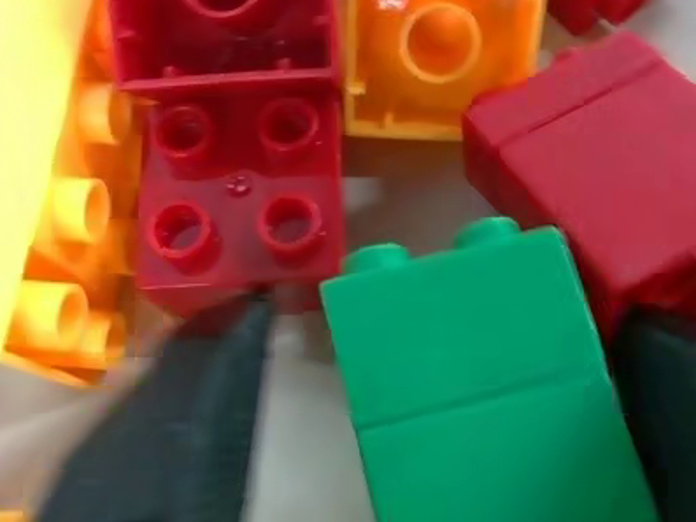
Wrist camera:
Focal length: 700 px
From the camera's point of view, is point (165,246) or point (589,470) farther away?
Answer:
Point (165,246).
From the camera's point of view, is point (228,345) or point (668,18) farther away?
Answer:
Point (668,18).
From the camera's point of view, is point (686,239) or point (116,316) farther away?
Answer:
Point (116,316).
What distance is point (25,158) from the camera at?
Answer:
9.7 cm.
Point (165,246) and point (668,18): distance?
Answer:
10.1 cm.
